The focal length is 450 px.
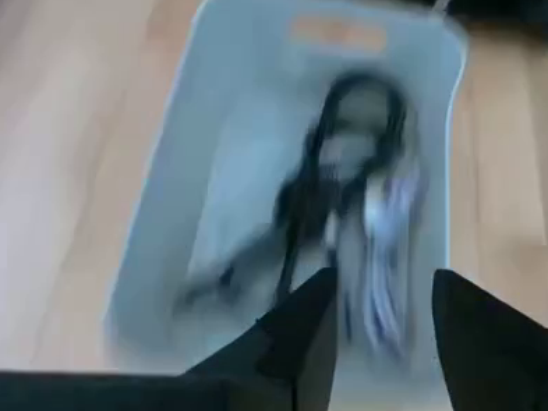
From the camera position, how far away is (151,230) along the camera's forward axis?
0.203 m

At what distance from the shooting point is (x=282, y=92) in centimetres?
30.6

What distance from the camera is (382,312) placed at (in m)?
0.246

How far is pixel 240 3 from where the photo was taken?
24.9 centimetres

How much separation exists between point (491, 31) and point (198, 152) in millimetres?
254

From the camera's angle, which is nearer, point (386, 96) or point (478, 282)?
point (478, 282)

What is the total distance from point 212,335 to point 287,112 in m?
0.148

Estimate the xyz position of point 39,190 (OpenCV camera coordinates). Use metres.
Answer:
(-0.129, -0.008, 0.274)

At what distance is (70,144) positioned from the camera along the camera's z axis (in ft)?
0.941

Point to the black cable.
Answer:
(339, 151)

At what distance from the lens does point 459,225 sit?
271mm

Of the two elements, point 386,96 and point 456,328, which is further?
point 386,96

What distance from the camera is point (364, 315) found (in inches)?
9.64

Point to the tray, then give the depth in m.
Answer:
(168, 192), 0.219 m

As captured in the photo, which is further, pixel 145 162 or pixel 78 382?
pixel 145 162

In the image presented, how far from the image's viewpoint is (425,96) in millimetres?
266

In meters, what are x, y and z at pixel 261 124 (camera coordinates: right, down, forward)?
(-0.007, -0.052, 0.296)

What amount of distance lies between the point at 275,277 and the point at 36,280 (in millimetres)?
122

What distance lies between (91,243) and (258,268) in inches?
3.60
